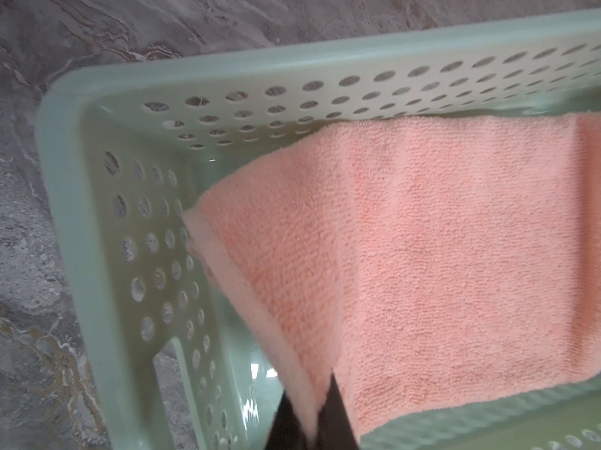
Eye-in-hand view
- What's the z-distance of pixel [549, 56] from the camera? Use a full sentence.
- The distance between the camera and pixel [549, 56] comes out to 4.4 inches.
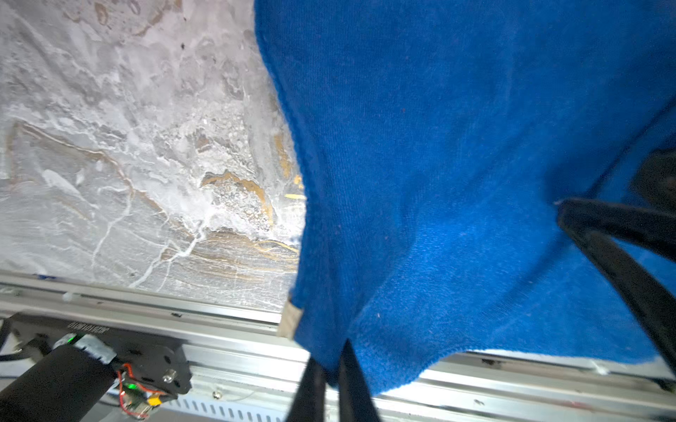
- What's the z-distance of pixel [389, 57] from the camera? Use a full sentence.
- The distance between the camera and pixel [389, 57] comes out to 4.3 inches.
